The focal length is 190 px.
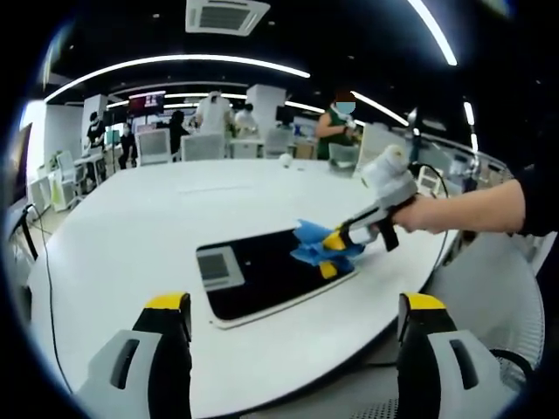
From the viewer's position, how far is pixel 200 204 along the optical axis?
18.07 inches

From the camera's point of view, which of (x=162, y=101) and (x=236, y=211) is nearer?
(x=236, y=211)

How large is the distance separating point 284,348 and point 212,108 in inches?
100.49

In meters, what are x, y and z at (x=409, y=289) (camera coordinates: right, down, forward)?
(0.203, 0.129, 0.253)

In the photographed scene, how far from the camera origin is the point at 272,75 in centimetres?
444.1

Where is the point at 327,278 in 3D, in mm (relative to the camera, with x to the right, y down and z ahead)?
(56, 97, 268)

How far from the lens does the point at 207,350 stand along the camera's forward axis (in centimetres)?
14.1

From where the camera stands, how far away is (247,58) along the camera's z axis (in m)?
3.239

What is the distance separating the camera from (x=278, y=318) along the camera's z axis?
0.651ft

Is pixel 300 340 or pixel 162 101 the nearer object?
pixel 300 340

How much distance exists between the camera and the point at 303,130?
554.4 centimetres

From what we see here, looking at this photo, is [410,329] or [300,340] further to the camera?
[300,340]

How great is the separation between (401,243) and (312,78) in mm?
5420

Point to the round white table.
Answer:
(113, 236)

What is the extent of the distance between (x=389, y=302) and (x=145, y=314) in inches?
11.36

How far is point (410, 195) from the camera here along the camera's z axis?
215mm

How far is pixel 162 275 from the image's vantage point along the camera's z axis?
220 mm

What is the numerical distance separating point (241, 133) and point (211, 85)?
3.137 meters
